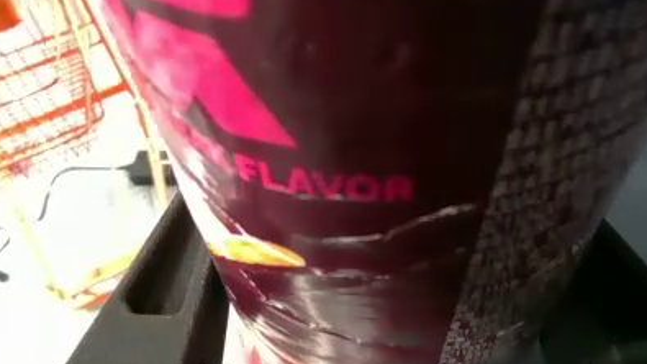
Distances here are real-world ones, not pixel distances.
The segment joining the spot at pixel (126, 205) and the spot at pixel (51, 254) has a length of 20 cm.
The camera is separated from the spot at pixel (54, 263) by 129 cm.
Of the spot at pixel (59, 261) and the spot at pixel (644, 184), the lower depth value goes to the spot at pixel (644, 184).
